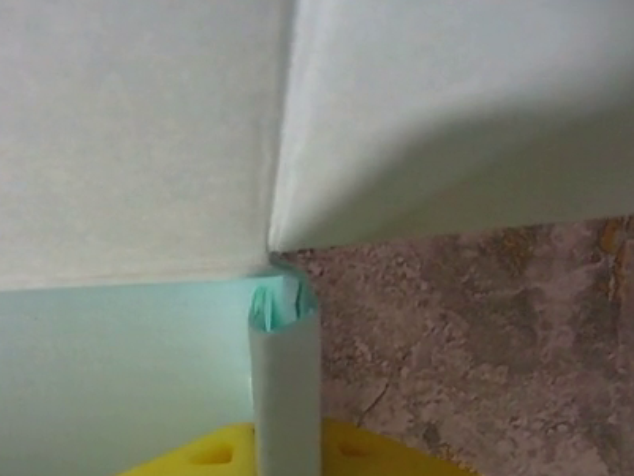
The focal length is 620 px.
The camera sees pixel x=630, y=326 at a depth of 4.4 in.
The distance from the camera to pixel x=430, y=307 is 4.2 in.
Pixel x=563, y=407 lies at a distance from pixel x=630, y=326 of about 0.7 in.
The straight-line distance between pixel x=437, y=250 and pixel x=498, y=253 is 0.4 in.
